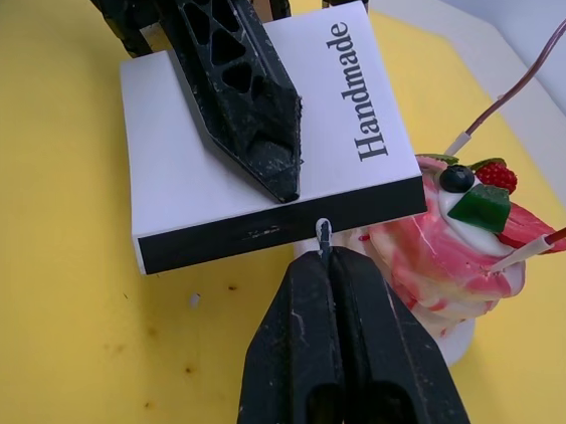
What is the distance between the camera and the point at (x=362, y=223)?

about 11.0 cm

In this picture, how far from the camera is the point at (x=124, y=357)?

about 15.5 cm

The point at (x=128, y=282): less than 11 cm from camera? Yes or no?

no

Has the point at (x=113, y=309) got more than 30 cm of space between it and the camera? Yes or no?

no

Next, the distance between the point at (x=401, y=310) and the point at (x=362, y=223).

about 4.2 cm

